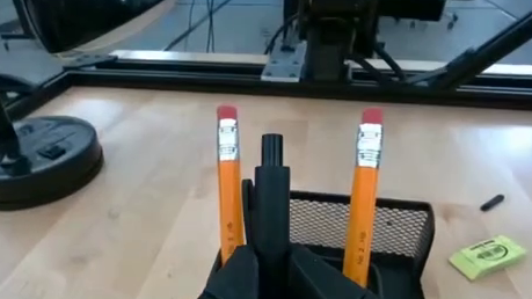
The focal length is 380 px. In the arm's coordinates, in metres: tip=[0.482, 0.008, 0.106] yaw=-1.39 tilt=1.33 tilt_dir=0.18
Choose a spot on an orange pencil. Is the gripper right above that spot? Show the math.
Orange pencil: at (369, 140)
Going straight down, the gripper lands at: (271, 258)
Gap right in the picture ~ 0.033 m
Gap up in the picture ~ 0.029 m
Picture right, in the arm's axes = (cos(yaw), sin(yaw)) = (cos(-1.39), sin(-1.39)) = (0.180, -0.984)
Picture up, in the arm's axes = (-sin(yaw), cos(yaw)) = (0.984, 0.180)
Move = gap right * picture right + gap up * picture up = 0.033 * (0.180, -0.984) + 0.029 * (0.984, 0.180) = (0.034, -0.027) m
New position = tip + move = (0.482, 0.008) + (0.034, -0.027) = (0.516, -0.019) m
Length of the move = sqrt(0.034**2 + (-0.027)**2) = 0.043 m
Lined up (within 0.02 m)? 0.043 >= 0.02, so no
